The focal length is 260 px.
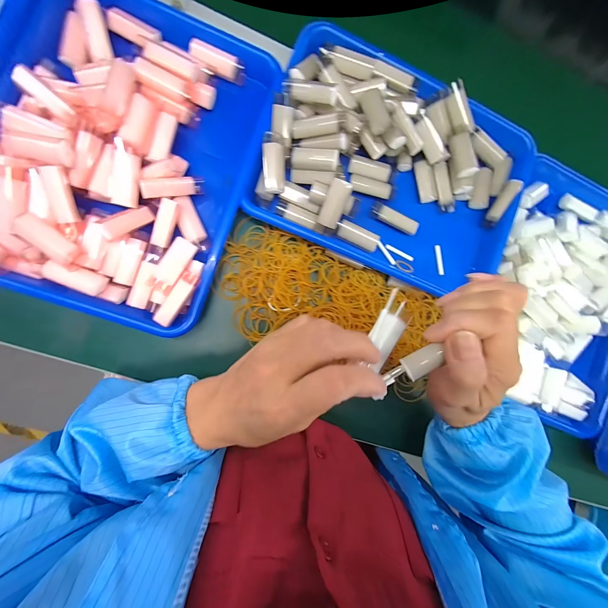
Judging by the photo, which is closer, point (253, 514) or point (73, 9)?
point (253, 514)

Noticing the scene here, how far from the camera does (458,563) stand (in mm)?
172

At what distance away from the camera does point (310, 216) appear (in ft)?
0.99

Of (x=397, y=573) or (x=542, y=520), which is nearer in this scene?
(x=397, y=573)

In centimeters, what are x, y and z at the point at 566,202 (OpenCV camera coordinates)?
(37.1, -14.3, 37.1)

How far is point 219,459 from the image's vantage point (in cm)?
21.5

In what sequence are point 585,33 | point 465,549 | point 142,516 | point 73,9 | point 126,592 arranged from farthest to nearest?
point 585,33
point 73,9
point 465,549
point 142,516
point 126,592

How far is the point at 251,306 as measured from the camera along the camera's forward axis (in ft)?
1.01

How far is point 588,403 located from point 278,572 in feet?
1.45

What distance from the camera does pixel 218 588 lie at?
0.14m

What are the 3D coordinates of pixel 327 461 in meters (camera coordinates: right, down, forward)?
(0.020, 0.139, 0.231)

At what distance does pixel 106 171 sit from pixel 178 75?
0.13 m

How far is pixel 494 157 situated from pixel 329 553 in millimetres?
456

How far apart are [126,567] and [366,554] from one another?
144 mm

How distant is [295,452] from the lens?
22.8 centimetres

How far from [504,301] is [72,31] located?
478mm

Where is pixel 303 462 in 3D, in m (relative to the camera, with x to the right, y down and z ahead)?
(-0.001, 0.134, 0.221)

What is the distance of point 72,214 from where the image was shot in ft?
0.84

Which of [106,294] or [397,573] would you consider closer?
[397,573]

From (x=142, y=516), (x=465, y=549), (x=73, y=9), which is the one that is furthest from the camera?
(x=73, y=9)

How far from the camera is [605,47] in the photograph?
1.564ft

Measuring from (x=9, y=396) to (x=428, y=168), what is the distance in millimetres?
1736

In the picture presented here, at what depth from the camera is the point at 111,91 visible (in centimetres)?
25.5
